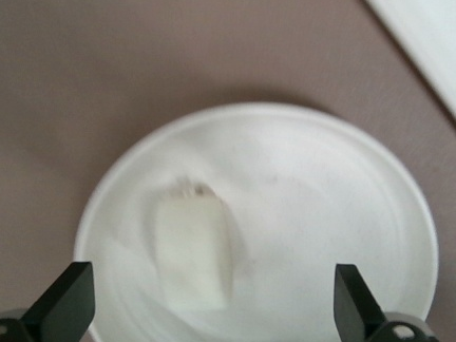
**How far left or right should I steer the arm to line up with the plate at (317, 196)? (Unit: cm) Return JSON. Count left as positive.**
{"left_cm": -5.5}

**How much farther forward along the gripper's axis is the plate at (317, 196) than the fingertips? (Unit: cm) Return JSON.**
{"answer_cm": 7.4}

